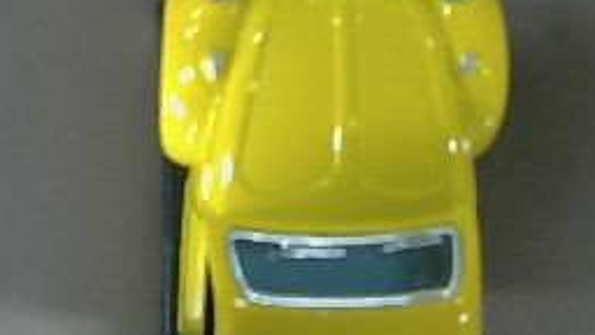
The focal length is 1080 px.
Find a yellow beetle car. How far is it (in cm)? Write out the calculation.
Location: (335, 47)
Edge pixels: (180, 241), (477, 241)
Apparent size = 477 - 180 = 297 px
Actual size ≈ 3.8 cm
Depth = focal length × actual size / apparent size = 1080 × 3.8 / 297 = 13.8 cm
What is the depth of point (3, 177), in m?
0.162
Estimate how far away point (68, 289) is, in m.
0.166
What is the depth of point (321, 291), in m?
0.131
